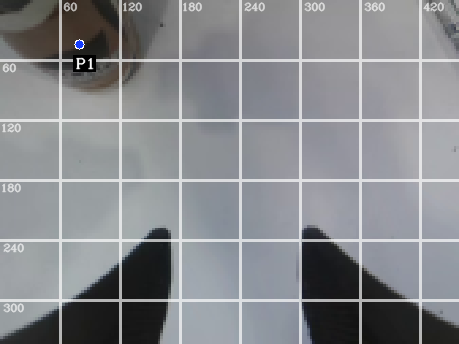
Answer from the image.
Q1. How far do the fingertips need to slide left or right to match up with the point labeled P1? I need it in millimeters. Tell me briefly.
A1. 65 mm left.

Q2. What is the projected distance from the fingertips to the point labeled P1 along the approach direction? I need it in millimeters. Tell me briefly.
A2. 53 mm in the pointing direction.

